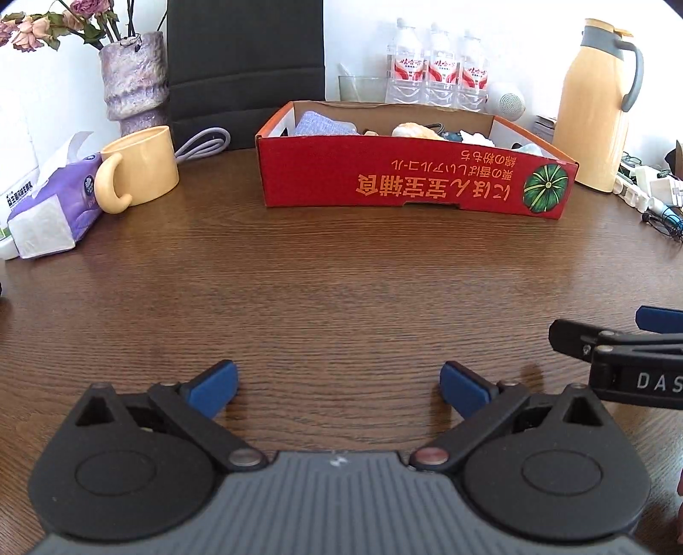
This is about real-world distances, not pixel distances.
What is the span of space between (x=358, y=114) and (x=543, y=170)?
289mm

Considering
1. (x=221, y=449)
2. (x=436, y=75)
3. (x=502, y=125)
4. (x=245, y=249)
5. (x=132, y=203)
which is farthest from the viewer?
(x=436, y=75)

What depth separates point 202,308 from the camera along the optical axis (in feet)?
0.636

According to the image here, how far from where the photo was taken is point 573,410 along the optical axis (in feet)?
0.237

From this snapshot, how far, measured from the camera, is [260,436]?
13.2cm

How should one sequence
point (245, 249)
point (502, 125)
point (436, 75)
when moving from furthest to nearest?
point (436, 75) > point (502, 125) > point (245, 249)

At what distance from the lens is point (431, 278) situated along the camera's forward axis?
0.218 meters

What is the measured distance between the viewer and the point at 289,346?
6.80 inches

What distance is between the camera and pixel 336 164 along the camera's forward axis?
0.267m

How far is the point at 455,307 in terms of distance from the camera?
0.195m

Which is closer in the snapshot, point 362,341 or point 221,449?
point 221,449

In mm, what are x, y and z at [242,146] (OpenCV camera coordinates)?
(-157, -224, 461)

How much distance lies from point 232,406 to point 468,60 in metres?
0.610

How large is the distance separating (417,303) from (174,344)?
15.3cm

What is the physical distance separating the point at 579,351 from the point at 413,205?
211mm

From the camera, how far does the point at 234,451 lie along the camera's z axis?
0.061m

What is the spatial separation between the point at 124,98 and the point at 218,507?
0.589 meters

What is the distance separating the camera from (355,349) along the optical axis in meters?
0.171

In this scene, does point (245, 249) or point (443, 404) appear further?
point (245, 249)

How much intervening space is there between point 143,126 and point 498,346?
0.598 m

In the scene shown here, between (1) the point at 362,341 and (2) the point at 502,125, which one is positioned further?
(2) the point at 502,125

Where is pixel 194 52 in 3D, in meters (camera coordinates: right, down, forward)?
(-0.226, -0.361, 0.356)

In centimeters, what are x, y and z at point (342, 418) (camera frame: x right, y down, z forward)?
(0.1, 6.2, 14.0)
